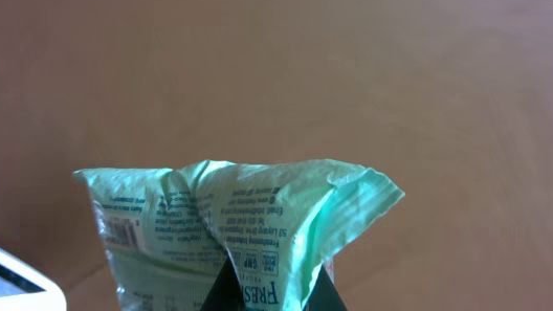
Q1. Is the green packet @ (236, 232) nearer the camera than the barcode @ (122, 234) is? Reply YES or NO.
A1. YES

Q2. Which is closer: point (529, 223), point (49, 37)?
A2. point (49, 37)

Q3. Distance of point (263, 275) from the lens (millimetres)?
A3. 70 mm

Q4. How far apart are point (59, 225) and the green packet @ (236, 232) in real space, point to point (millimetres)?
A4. 266 mm

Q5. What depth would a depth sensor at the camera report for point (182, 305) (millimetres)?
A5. 102 mm

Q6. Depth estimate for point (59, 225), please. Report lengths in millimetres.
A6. 281 mm

